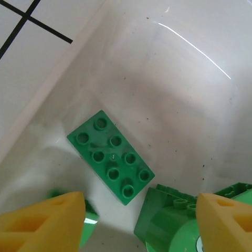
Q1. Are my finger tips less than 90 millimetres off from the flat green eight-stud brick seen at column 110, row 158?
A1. yes

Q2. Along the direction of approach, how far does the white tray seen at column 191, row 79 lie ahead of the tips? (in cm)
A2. 13.2 centimetres

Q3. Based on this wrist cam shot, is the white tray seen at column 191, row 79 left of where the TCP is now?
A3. no

